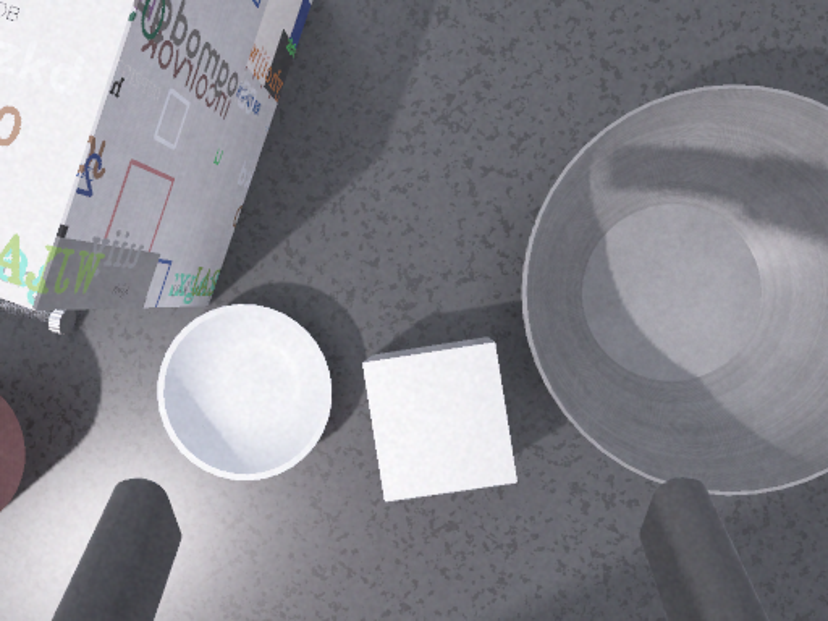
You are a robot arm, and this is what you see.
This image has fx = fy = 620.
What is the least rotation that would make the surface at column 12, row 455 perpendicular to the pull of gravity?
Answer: 90°
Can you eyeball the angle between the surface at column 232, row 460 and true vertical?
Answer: 34°
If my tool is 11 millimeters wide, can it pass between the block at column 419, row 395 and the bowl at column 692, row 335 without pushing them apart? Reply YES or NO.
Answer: YES
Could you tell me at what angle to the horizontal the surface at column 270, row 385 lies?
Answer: 0°
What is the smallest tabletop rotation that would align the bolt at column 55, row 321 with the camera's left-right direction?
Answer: 13°
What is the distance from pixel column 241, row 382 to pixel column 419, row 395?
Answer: 100 millimeters
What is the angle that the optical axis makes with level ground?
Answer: 87°
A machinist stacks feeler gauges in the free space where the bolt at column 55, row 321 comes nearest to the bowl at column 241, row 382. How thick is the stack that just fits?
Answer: 60 millimeters
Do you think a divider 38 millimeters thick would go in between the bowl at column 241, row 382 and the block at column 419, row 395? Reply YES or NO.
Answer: NO
